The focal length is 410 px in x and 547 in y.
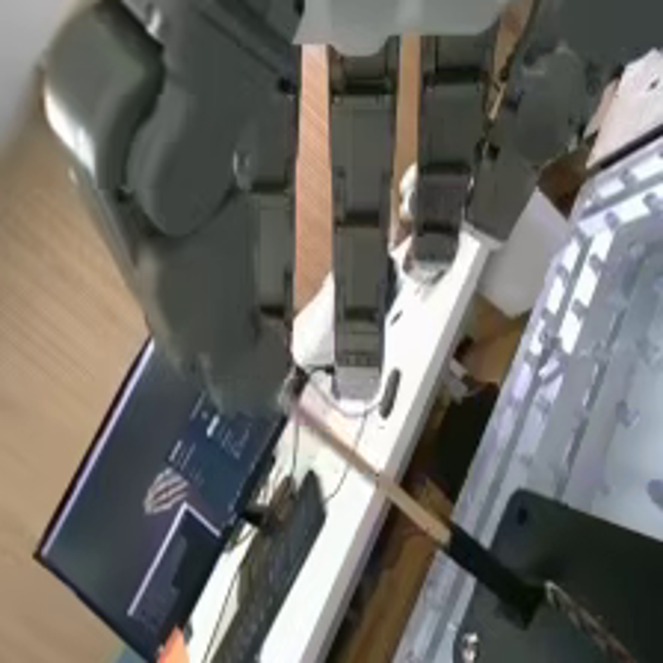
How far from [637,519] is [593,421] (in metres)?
0.04

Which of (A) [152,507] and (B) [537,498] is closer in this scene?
(B) [537,498]

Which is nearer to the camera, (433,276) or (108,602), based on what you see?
(433,276)

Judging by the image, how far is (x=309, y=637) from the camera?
19.85 inches

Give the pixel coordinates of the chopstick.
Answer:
(398, 498)

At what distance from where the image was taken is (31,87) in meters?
2.21

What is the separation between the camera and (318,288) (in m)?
2.56

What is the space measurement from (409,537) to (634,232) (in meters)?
1.83

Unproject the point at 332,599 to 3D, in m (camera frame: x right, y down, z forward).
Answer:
(-0.004, 0.258, 0.513)

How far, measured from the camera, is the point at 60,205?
2.43 m

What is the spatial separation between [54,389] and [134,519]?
6.434 feet

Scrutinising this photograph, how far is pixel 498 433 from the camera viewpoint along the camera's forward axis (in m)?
0.25

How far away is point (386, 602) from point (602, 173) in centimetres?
183.3

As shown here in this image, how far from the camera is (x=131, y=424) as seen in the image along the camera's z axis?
85.4cm

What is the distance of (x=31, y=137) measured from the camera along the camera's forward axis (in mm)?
2392

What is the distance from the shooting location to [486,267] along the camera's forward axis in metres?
0.63

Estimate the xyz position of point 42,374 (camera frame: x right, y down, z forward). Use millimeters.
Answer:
(-1717, 196, 2357)

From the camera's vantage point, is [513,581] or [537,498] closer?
[513,581]
